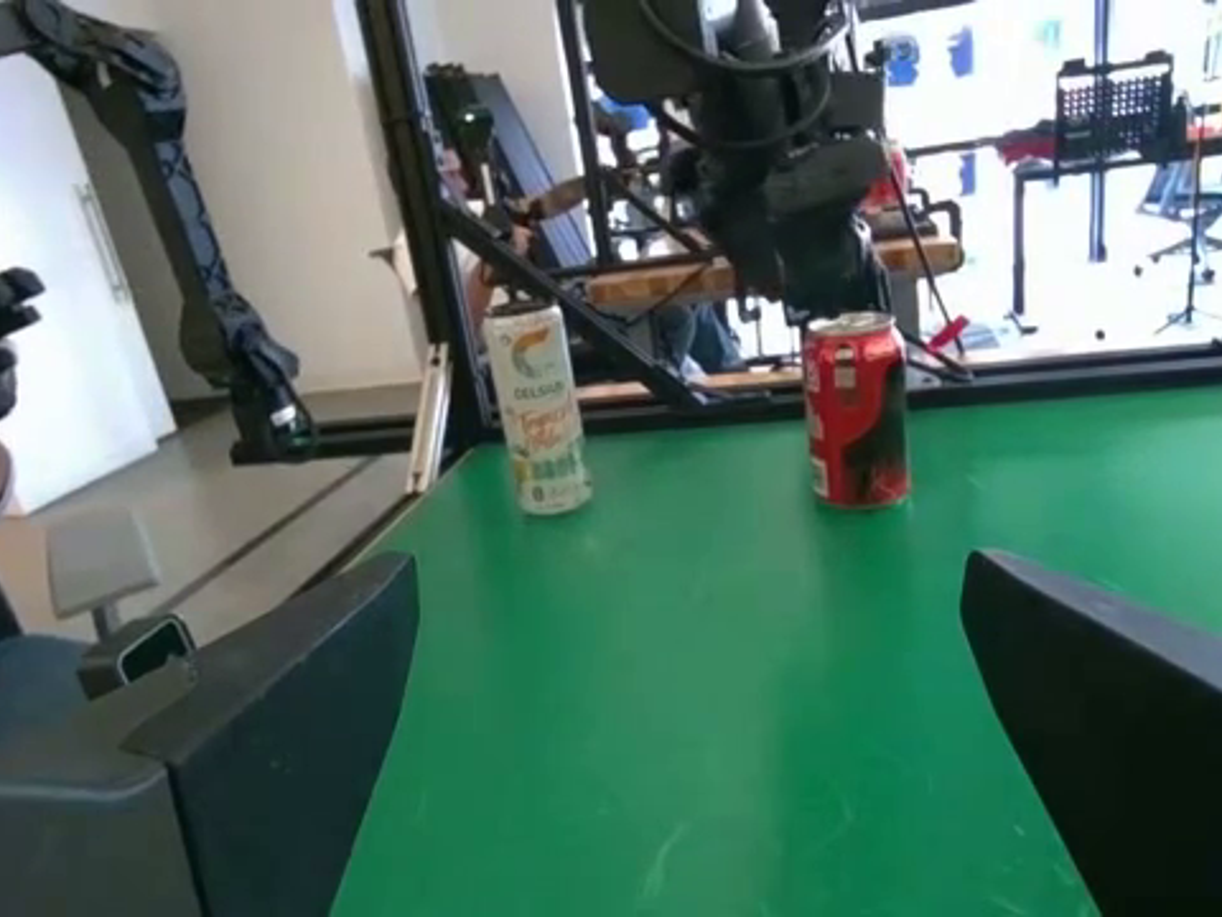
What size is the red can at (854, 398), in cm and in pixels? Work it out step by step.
Physical size ~ 12.8 cm
Opposite edges: (853, 314), (857, 505)
Size in pixels = sqrt((857 - 853)**2 + (505 - 314)**2) = 191 px
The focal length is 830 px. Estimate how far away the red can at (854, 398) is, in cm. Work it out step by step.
Depth = focal length * physical size / size in pixels = 830 * 12.8 / 191 = 55.6 cm
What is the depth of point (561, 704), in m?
0.413
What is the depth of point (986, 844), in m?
0.291
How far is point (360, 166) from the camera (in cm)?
395.8
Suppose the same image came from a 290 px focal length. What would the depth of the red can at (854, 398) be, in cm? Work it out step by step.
Depth = focal length * physical size / size in pixels = 290 * 12.8 / 191 = 19.4 cm
